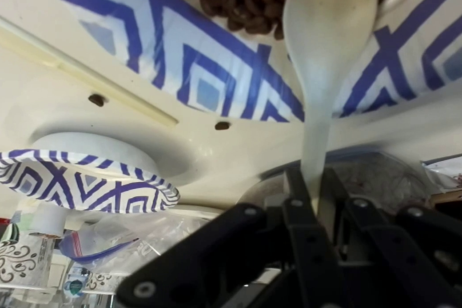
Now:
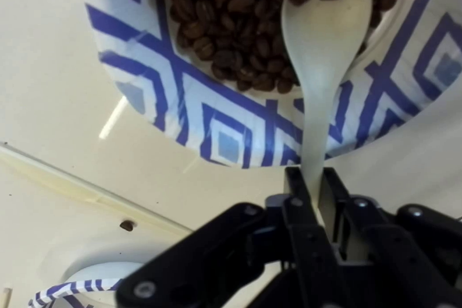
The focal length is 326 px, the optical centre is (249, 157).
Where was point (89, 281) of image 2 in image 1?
[54, 152]
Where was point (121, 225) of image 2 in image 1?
[90, 98]
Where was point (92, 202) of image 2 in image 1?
[52, 67]
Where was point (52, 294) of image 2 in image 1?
[15, 158]
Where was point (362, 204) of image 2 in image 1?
on the gripper
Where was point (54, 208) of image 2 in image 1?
[7, 66]
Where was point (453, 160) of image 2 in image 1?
out of view
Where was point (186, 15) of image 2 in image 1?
out of view
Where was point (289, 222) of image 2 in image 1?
on the gripper
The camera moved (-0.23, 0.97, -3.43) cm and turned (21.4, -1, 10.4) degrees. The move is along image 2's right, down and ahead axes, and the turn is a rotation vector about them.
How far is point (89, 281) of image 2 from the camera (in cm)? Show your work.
Match in image 1: (54, 152)
Lens distortion: small
Corrected for the turn = (54, 152) rotated by (-21.4, 1, -10.4) degrees = (59, 317)
Disparity in y = 317 - 281 = 36 px
Pixels from centre = 317 - 157 = 160 px
Depth = (focal length * move down - pixels from centre * move ahead) / disparity = (326 * 0.97 - 160 * (-3.43)) / 36 = (316.22 - (-548.8)) / 36 = 865.02 / 36 = 24.0 cm
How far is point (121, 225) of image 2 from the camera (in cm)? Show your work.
Match in image 1: (90, 98)
Lens distortion: small
Corrected for the turn = (90, 98) rotated by (-21.4, 1, -10.4) degrees = (97, 250)
Disparity in y = 250 - 225 = 25 px
Pixels from centre = 250 - 157 = 93 px
Depth = (focal length * move down - pixels from centre * move ahead) / disparity = (326 * 0.97 - 93 * (-3.43)) / 25 = (316.22 - (-318.99)) / 25 = 635.21 / 25 = 25.4 cm
